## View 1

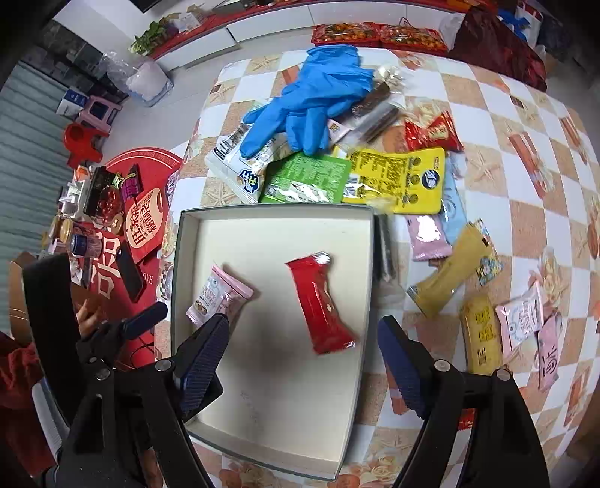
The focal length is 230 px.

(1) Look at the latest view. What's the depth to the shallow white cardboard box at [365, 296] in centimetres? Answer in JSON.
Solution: {"answer_cm": 20.9}
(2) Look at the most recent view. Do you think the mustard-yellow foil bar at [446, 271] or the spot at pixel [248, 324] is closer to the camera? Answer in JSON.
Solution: {"answer": "mustard-yellow foil bar at [446, 271]"}
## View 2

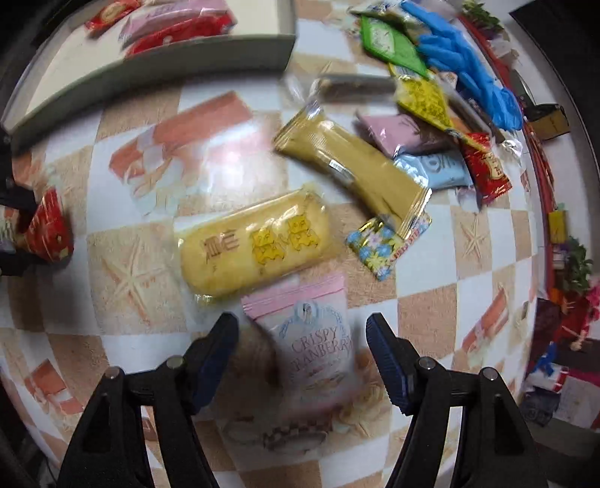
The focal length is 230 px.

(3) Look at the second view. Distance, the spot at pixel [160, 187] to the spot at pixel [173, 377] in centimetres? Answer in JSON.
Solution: {"answer_cm": 11.1}
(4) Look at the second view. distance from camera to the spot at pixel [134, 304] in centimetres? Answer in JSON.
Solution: {"answer_cm": 11.5}
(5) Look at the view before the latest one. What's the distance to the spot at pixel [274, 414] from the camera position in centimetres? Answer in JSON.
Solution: {"answer_cm": 21.5}
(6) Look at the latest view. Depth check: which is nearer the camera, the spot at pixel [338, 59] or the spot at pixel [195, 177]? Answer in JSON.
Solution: {"answer": "spot at pixel [195, 177]"}
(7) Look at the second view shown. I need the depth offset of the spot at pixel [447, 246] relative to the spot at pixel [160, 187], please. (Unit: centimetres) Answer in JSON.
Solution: {"answer_cm": 4.5}
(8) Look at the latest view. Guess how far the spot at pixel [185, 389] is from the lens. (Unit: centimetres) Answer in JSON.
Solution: {"answer_cm": 6.1}
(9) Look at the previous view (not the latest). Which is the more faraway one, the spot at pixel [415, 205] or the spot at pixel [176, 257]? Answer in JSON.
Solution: {"answer": "spot at pixel [176, 257]"}
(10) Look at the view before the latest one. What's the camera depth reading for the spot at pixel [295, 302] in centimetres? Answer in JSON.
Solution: {"answer_cm": 22.6}
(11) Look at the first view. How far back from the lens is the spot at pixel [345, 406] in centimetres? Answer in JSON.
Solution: {"answer_cm": 20.1}
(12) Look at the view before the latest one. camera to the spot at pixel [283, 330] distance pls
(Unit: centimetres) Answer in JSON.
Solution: {"answer_cm": 22.5}
